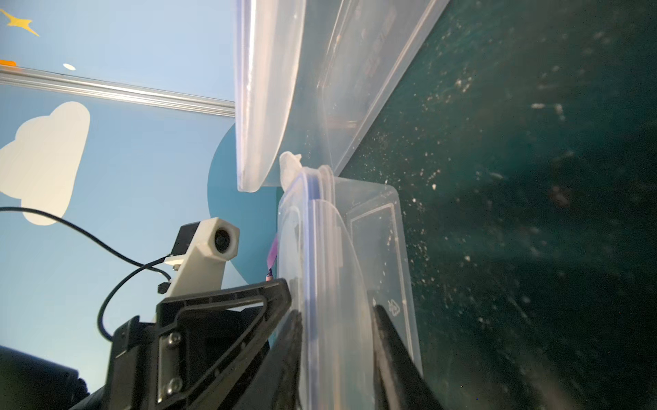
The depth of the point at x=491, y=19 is 8.2 centimeters.
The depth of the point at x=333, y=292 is 9.4 centimeters.
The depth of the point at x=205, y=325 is 14.4 centimeters.
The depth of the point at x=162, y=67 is 62.2 centimeters.
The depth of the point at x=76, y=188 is 57.6 centimeters.
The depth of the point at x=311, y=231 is 10.1 centimeters.
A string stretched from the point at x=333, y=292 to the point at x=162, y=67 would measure 78.1 centimeters.
